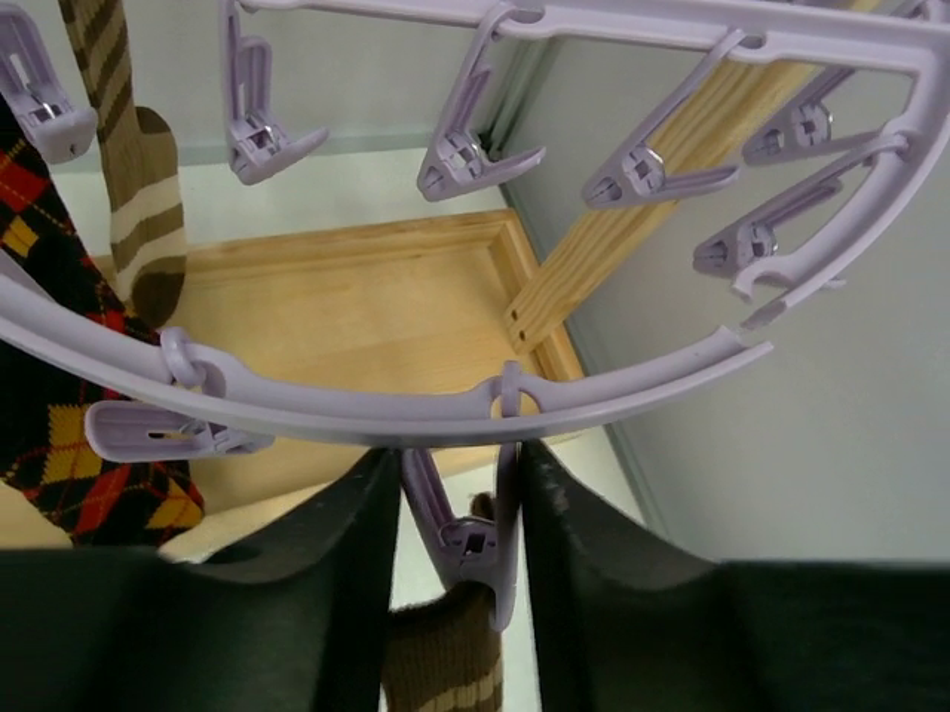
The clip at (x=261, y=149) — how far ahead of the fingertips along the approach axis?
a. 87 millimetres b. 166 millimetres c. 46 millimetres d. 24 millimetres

a

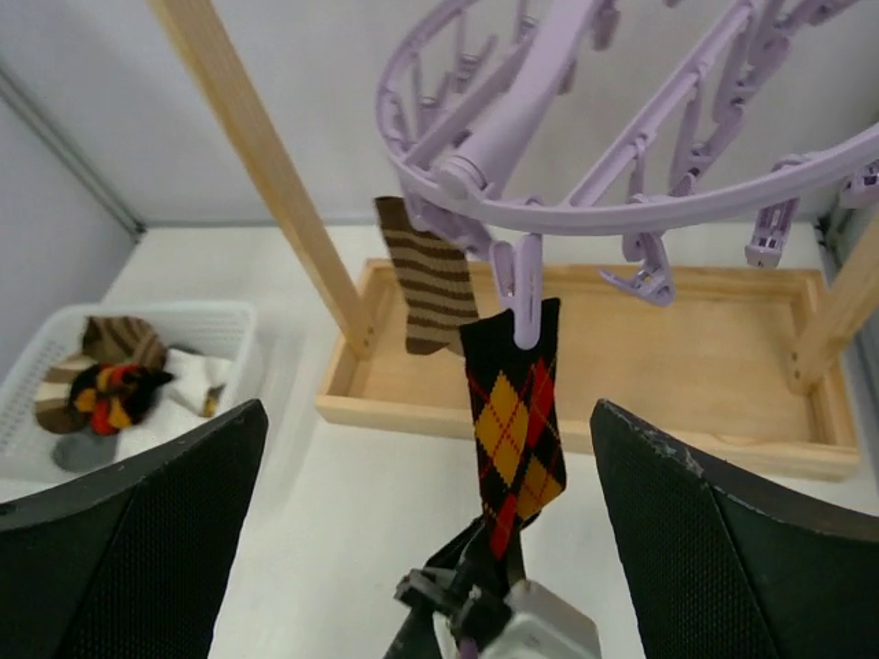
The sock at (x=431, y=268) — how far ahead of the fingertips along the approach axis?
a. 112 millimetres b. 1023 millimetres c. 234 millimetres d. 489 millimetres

c

